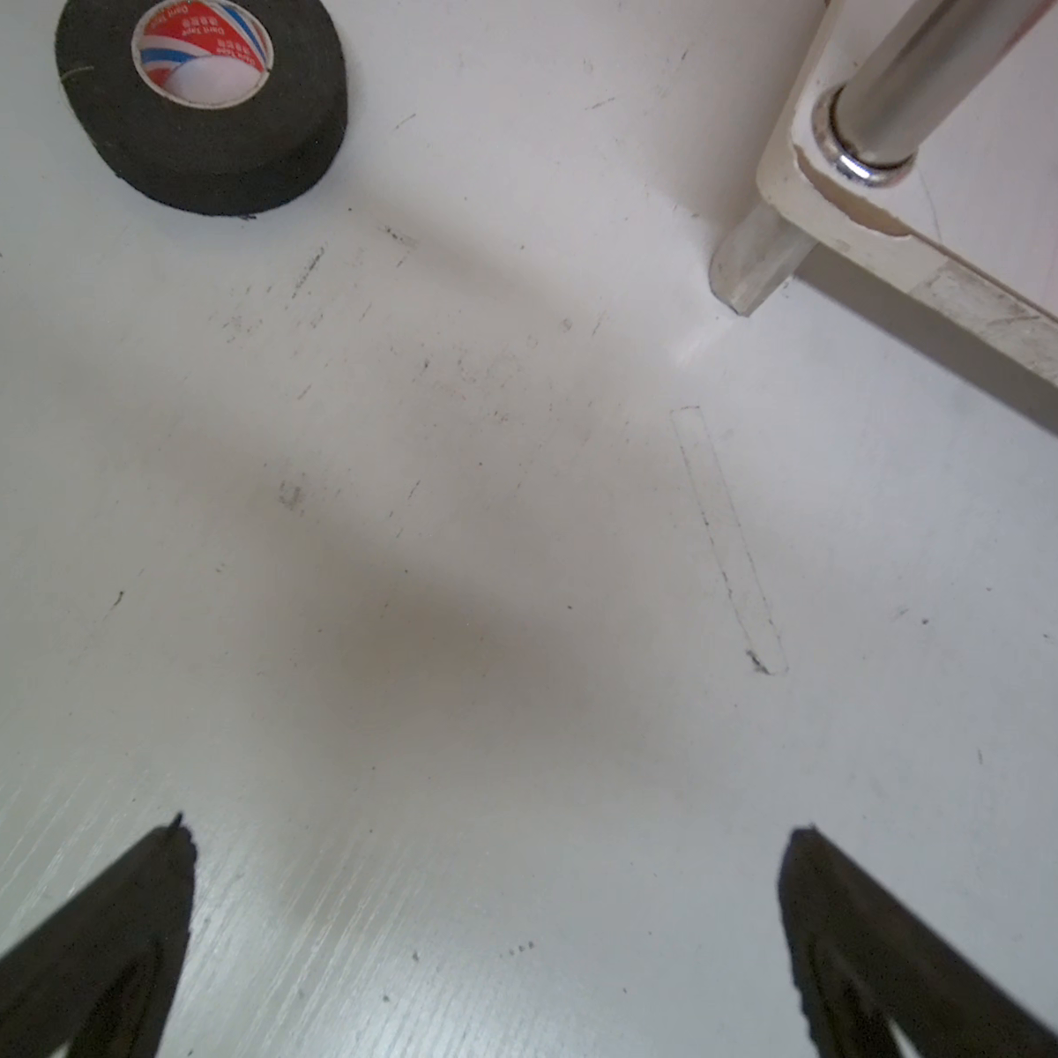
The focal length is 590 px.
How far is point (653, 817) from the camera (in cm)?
17.8
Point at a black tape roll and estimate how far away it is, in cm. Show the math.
Pixel: (216, 156)
Endpoints: (71, 107), (346, 107)
Size in pixels = 346 - 71 = 275 px
Real size ≈ 8.3 cm
Depth = focal length · real size / size in pixels = 590 · 8.3 / 275 = 17.8 cm
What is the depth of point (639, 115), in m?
0.237
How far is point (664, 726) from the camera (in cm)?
18.5
